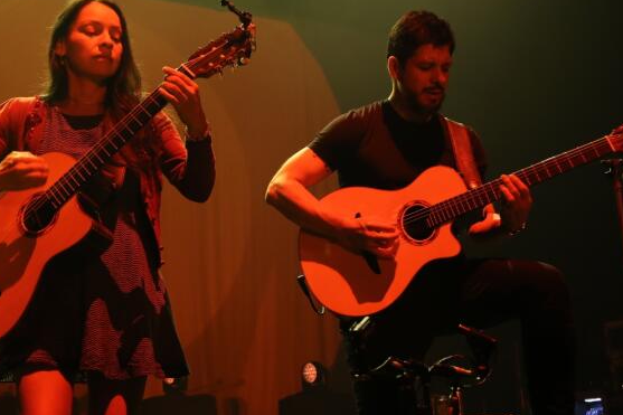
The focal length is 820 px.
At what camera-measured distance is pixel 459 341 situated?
7.72 meters

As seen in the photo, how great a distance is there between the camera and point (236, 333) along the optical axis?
22.8 ft

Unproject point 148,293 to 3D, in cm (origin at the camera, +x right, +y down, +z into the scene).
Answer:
(-49, 26, 245)

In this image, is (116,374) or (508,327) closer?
(116,374)

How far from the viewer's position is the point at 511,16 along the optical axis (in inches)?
286

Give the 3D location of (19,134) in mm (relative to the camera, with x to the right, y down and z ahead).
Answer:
(-928, -231, 2559)

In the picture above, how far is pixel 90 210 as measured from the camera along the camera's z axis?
2415mm

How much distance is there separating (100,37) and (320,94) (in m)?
5.11

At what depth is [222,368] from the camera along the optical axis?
6833 millimetres

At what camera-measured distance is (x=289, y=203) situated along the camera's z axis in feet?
9.67

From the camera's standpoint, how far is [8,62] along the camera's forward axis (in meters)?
6.61

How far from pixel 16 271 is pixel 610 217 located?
582 cm

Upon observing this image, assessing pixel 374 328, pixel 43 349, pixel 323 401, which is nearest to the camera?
pixel 43 349

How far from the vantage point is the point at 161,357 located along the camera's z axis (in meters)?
2.41

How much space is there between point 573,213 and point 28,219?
18.8 feet

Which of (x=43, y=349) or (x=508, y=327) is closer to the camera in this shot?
(x=43, y=349)

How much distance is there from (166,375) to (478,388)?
556cm

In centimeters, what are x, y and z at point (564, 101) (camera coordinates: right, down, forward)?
(219, -92, 722)

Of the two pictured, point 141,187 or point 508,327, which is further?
point 508,327

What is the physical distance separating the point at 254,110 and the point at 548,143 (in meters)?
2.64

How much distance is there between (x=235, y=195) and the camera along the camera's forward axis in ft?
23.5

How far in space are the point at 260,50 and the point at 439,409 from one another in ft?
11.5

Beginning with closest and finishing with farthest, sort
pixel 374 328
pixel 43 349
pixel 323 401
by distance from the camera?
pixel 43 349 < pixel 374 328 < pixel 323 401
